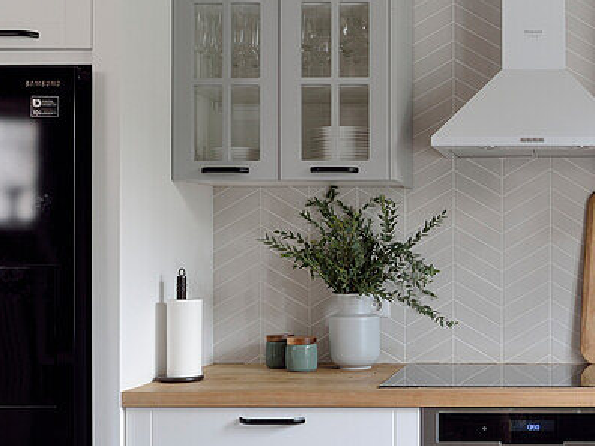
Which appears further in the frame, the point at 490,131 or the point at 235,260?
the point at 235,260

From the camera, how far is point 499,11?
3.08 meters

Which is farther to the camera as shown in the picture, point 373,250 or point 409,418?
point 373,250

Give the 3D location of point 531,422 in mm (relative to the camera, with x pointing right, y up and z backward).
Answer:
(614, -532, -2348)

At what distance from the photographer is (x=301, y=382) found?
2634 mm

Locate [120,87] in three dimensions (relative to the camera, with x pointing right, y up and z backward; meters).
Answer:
(-0.44, 0.35, -2.59)

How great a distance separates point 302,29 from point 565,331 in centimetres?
129

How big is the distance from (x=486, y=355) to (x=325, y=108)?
3.20 ft

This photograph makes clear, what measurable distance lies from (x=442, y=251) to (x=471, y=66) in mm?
634

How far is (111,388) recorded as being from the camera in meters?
2.55

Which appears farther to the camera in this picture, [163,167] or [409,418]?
[163,167]

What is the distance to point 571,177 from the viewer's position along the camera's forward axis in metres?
2.98

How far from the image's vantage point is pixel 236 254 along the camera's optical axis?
3250 millimetres

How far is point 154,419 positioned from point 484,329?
1118 millimetres

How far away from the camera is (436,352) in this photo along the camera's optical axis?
307cm

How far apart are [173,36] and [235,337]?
100 centimetres

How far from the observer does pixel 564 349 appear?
2.98m

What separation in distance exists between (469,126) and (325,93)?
487mm

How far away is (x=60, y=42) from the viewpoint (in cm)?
263

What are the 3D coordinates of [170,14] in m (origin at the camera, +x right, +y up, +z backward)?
(-0.36, 0.62, -2.95)

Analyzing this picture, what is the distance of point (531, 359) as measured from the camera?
9.87ft
